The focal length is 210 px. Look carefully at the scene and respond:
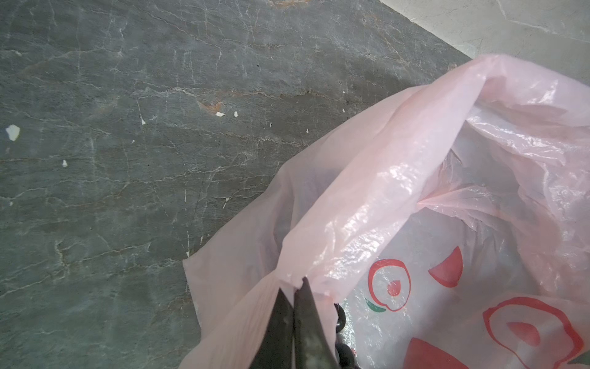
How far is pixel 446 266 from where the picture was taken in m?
0.233

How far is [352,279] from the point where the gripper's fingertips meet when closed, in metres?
0.032

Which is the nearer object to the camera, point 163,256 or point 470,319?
point 163,256

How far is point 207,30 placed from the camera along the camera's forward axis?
0.671 ft

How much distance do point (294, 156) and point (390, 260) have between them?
0.456 ft

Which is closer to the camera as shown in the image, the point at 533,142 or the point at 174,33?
the point at 533,142

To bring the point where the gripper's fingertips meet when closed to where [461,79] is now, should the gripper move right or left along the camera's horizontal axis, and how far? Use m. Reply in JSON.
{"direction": "right", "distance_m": 0.083}

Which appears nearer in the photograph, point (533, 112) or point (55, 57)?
point (533, 112)

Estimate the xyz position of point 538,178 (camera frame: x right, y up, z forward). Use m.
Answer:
(0.206, -0.002, 0.174)

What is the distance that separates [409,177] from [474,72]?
0.211 ft

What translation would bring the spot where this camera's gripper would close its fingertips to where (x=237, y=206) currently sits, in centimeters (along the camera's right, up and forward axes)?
(-4.7, 2.7, 7.8)

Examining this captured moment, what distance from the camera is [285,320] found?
2.77 inches

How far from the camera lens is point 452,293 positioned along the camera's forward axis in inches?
8.82

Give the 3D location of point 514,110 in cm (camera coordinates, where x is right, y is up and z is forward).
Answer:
(14.2, 3.9, 13.3)

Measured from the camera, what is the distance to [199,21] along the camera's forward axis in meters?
0.204

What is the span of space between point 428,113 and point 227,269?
0.156 m

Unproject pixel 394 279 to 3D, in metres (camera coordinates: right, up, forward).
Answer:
(0.100, -0.097, 0.207)

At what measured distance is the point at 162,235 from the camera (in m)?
0.149

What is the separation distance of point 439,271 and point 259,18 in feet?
1.085

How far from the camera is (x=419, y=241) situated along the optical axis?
0.754 feet

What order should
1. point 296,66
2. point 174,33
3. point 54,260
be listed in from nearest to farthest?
point 54,260, point 174,33, point 296,66

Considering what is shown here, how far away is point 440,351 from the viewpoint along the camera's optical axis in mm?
198

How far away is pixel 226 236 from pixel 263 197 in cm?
4.2

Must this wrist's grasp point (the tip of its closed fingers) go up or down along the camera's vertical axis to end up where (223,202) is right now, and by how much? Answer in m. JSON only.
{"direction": "up", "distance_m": 0.030}

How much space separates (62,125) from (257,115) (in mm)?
141

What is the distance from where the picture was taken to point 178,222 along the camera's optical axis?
0.507 feet

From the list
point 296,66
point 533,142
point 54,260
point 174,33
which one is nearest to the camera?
point 54,260
